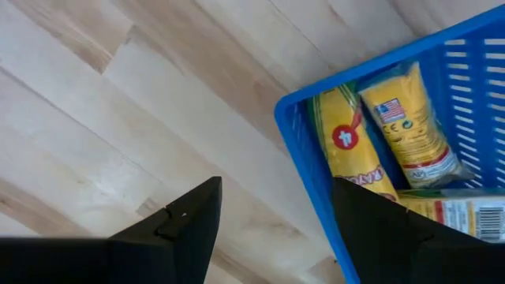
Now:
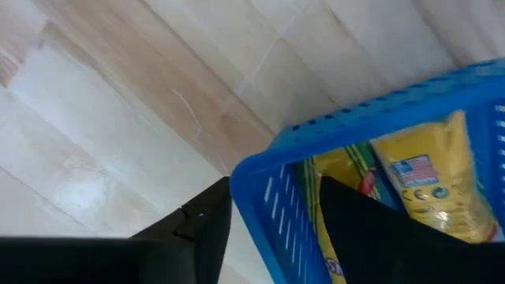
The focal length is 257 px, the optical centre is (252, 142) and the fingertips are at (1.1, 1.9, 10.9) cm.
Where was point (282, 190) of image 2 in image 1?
[302, 125]
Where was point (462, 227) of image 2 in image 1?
[423, 148]
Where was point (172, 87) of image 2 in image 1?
[220, 66]
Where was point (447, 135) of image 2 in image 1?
[409, 83]
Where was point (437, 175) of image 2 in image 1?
[404, 112]
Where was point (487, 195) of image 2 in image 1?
[443, 129]
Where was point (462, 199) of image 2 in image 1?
[422, 128]
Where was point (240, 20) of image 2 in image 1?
[263, 14]
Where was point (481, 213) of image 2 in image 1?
[437, 139]
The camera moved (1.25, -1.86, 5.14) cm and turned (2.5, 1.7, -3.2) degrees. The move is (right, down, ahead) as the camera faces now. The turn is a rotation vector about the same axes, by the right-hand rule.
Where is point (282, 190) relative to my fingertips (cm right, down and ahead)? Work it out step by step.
Same point in image 1: (302, 125)
Lens distortion: small
Corrected for the turn = (302, 125) rotated by (-2.5, -1.7, 3.2) degrees = (295, 139)
Parallax in y = 139 - 190 = -51 px
Pixels from centre = 139 - 142 = -3 px
Depth = (focal length × move down - pixels from centre × move ahead) / parallax = (257 × (-1.86) - (-3) × 5.14) / (-51) = (-478.02 - (-15.42)) / (-51) = -462.6 / (-51) = 9.1 cm
Right of the camera = (x - centre x) × depth / focal length = (282 - 252) × 9.1 / 257 = 1.1 cm
Down from the camera = (y - centre y) × depth / focal length = (190 - 142) × 9.1 / 257 = 1.7 cm
Offset = (right, down, depth) - fingertips = (1.1, 1.7, 9.1) - (1.1, 1.9, 10.9) = (0.0, -0.2, -1.8) cm
If I closed now, would that point be between the fingertips? yes
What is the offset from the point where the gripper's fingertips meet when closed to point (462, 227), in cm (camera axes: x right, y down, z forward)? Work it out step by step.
Same point in image 1: (423, 148)
Lens distortion: small
Corrected for the turn = (423, 148) rotated by (-2.5, -1.7, 3.2) degrees = (412, 168)
Parallax in y = 168 - 227 = -59 px
Pixels from centre = 168 - 142 = 26 px
Depth = (focal length × move down - pixels from centre × move ahead) / parallax = (257 × (-1.86) - 26 × 5.14) / (-59) = (-478.02 - 133.64) / (-59) = -611.66 / (-59) = 10.4 cm
Right of the camera = (x - centre x) × depth / focal length = (462 - 252) × 10.4 / 257 = 8.5 cm
Down from the camera = (y - centre y) × depth / focal length = (227 - 142) × 10.4 / 257 = 3.4 cm
Offset = (right, down, depth) - fingertips = (8.5, 3.4, 10.4) - (1.1, 1.9, 10.9) = (7.4, 1.5, -0.5) cm
If I closed now, would that point be between the fingertips? no
